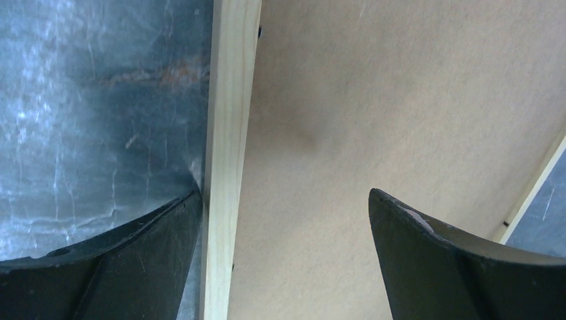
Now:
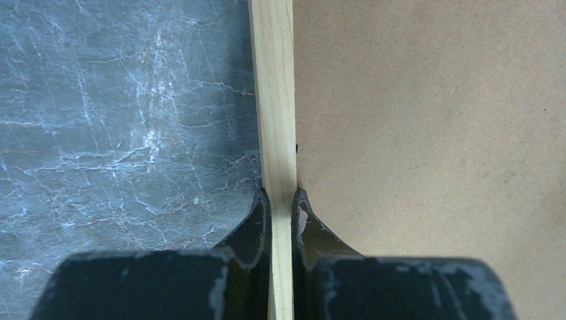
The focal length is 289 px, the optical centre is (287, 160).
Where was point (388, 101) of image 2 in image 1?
[321, 195]
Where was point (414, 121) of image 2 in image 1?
[336, 208]
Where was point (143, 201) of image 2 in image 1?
hidden
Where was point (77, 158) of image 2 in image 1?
[30, 222]
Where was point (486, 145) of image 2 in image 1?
hidden
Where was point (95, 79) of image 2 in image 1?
[74, 155]
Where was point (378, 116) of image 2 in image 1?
[312, 204]
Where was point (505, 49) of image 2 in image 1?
[401, 168]
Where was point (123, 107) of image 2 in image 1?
[96, 181]
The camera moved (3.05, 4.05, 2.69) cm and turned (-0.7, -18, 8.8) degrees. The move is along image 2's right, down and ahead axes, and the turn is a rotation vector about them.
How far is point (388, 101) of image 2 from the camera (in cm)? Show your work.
Match in image 1: (321, 195)
Lens distortion: small
With the camera's turn undone = (321, 195) rotated by (0.7, 18, -8.8) degrees = (425, 181)
Shift in y = 181 - 101 = 80 px
Pixels from centre = 181 - 160 = 21 px
Depth = (focal length * move down - pixels from centre * move ahead) / shift = (289 * 4.05 - 21 * 2.69) / 80 = (1170.45 - 56.49) / 80 = 1113.96 / 80 = 13.9 cm
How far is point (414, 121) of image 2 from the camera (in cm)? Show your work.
Match in image 1: (336, 208)
Lens distortion: small
With the camera's turn undone = (336, 208) rotated by (0.7, 18, -8.8) degrees = (445, 193)
Shift in y = 193 - 121 = 72 px
Pixels from centre = 193 - 160 = 33 px
Depth = (focal length * move down - pixels from centre * move ahead) / shift = (289 * 4.05 - 33 * 2.69) / 72 = (1170.45 - 88.77) / 72 = 1081.68 / 72 = 15.0 cm
